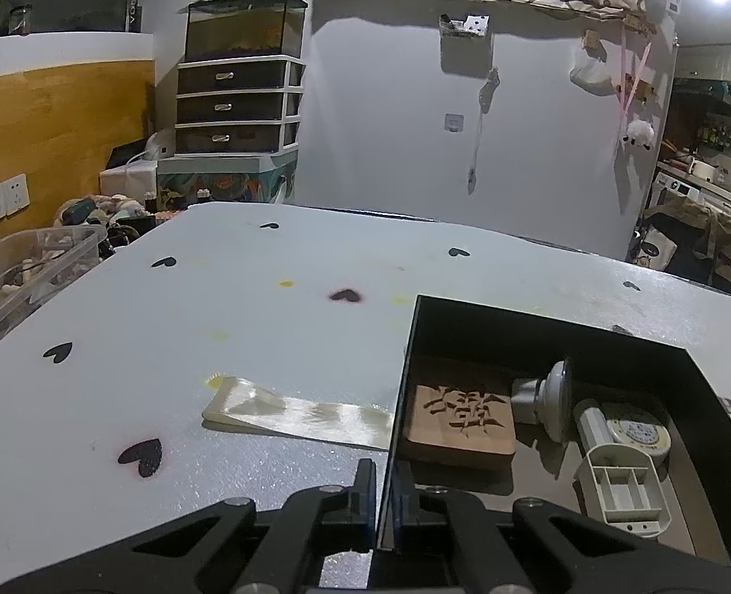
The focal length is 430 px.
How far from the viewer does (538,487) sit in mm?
216

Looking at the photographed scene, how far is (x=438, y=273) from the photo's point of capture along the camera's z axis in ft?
1.587

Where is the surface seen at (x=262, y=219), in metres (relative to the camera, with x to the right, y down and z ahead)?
(-0.149, -0.116, 0.612)

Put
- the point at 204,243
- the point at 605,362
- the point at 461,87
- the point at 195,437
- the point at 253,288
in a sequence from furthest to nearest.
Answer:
the point at 461,87 > the point at 204,243 > the point at 253,288 > the point at 605,362 > the point at 195,437

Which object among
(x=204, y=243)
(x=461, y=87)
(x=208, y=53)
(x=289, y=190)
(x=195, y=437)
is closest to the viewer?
(x=195, y=437)

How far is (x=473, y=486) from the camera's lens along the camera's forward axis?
21.5cm

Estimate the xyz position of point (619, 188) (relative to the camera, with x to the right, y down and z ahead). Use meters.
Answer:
(0.822, -0.391, 1.213)

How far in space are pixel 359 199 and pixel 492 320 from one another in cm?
117.9

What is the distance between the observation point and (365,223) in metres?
0.621

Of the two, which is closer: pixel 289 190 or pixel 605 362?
pixel 605 362

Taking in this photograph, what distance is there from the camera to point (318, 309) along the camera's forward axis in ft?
1.273

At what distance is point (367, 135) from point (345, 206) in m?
0.248

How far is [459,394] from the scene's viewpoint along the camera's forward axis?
0.258 metres

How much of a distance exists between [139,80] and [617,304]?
151.4 cm

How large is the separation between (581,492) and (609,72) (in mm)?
1342

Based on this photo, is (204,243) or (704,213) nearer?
(204,243)

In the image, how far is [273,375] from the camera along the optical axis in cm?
29.6

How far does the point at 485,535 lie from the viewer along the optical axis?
2.70 inches

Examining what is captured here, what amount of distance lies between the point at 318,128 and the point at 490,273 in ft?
3.337

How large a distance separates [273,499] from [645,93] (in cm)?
147.1

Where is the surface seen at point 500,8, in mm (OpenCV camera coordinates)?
(385, -896, 1044)

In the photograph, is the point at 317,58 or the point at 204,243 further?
the point at 317,58

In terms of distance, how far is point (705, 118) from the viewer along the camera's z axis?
2.541 metres
